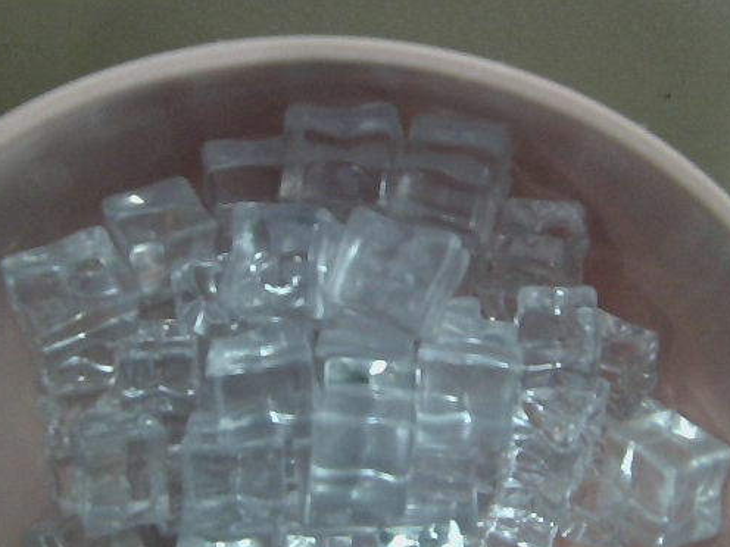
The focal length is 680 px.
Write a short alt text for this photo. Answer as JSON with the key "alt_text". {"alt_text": "A pale pink round container holding a pile of clear, ice-like cubes"}
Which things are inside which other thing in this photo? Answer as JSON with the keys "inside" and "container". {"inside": "clear cubes", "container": "pink bowl-like container"}
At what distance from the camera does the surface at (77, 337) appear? 16.5cm.
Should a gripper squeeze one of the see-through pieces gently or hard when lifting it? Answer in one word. Gently
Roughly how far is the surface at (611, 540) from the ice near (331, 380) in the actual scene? 8.8cm.
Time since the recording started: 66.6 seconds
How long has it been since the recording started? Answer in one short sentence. It has been 66.6 seconds since the recording started.
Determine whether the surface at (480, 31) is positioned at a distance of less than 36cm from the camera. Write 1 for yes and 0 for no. 1
